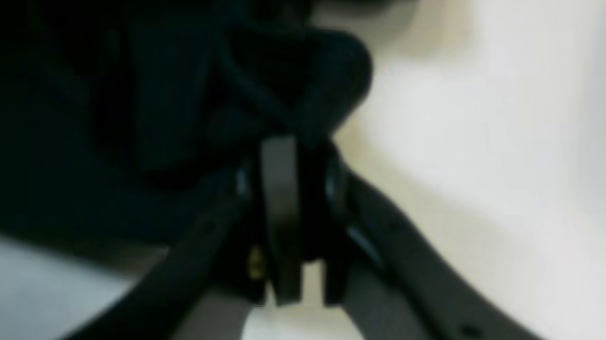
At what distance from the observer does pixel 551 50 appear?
18.3 centimetres

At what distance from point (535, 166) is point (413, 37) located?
0.083 metres

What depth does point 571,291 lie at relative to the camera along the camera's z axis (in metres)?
0.181

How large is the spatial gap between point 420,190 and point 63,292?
19.8 cm

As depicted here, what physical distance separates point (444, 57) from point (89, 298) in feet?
0.717

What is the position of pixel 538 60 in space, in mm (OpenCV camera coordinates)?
(108, -50, 183)

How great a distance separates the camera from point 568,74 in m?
0.182

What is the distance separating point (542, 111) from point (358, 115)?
84mm

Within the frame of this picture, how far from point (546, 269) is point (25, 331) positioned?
276mm

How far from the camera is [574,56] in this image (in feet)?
0.594

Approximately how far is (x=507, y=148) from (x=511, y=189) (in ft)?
0.064

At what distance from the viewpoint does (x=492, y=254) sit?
0.186 m

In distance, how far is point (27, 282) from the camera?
8.52 inches

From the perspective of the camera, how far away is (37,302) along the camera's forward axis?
21.5cm

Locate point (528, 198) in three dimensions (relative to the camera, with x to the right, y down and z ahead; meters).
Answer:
(0.106, 0.014, 0.184)

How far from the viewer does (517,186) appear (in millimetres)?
185

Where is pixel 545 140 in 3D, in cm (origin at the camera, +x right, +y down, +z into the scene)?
(11.2, -1.3, 18.3)

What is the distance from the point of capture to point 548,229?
0.599 ft
